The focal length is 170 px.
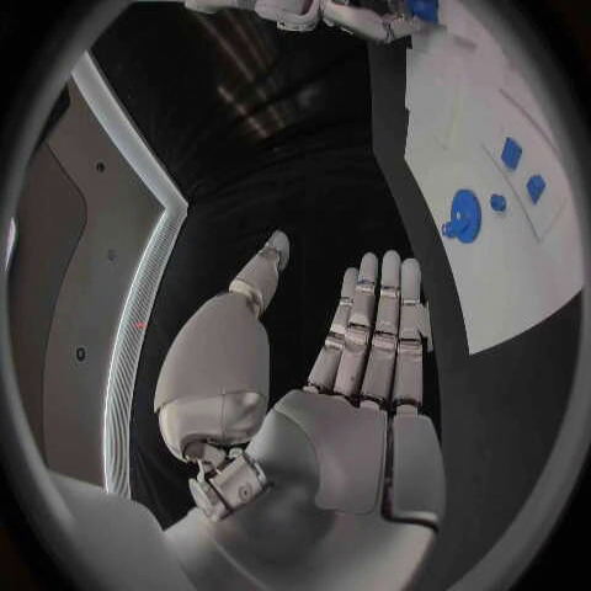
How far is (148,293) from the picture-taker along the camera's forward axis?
1188 millimetres

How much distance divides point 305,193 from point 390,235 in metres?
0.541

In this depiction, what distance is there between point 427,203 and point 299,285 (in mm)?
579

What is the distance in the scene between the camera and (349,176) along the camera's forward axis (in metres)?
0.885

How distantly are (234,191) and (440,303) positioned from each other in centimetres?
148.9

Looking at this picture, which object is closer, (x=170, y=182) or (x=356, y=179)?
(x=356, y=179)

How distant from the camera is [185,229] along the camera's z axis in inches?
55.83

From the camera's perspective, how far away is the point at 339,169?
36.72 inches

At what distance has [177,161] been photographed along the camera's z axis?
3.868ft

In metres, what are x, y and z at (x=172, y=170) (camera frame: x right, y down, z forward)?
(-1.280, -1.036, 1.253)

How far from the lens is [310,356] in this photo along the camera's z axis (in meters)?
0.642

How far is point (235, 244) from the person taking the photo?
102.6 cm

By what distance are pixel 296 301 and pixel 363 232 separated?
0.416 metres

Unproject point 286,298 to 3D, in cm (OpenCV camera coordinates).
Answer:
(-5.1, 0.9, 76.7)

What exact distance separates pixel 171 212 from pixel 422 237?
6.691 feet

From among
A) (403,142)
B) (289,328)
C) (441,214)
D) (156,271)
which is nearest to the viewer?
(441,214)

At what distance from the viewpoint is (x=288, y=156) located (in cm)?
111.2

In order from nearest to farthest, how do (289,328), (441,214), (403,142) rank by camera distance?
(441,214), (403,142), (289,328)

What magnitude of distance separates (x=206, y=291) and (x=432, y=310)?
1130 mm

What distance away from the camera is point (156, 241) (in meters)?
1.268

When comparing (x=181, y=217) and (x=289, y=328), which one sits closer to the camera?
(x=289, y=328)

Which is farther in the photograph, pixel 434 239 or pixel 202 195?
pixel 202 195

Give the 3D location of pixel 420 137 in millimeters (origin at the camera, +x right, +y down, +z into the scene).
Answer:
(232, -241, 209)
